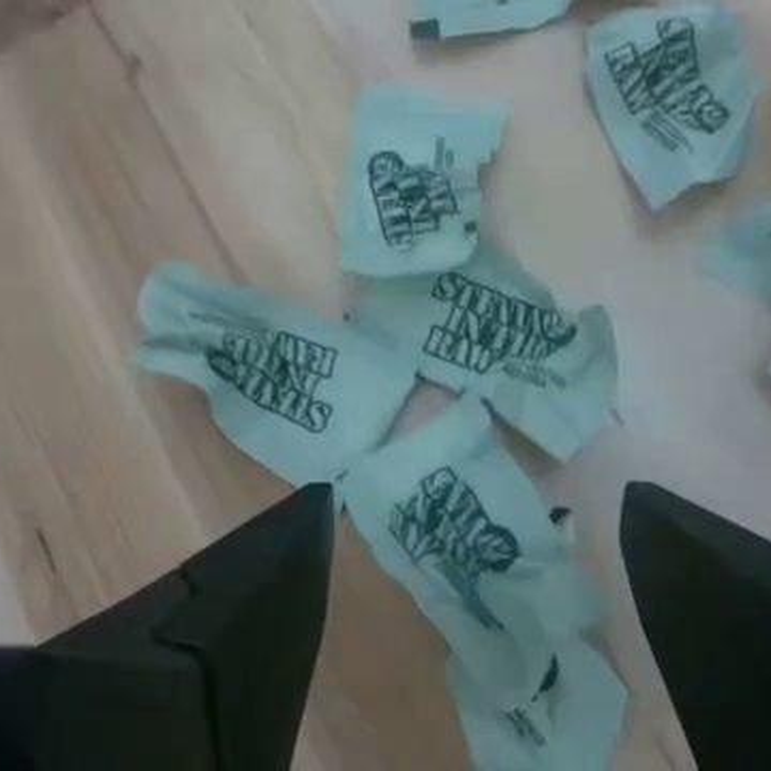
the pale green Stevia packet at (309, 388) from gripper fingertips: 5.8 cm
